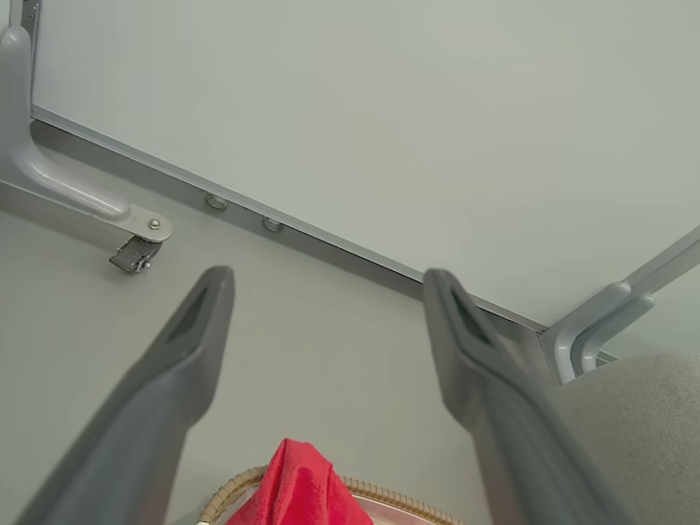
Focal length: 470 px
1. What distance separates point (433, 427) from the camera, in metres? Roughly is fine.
About 0.71 metres.
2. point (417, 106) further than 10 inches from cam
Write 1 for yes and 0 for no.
1
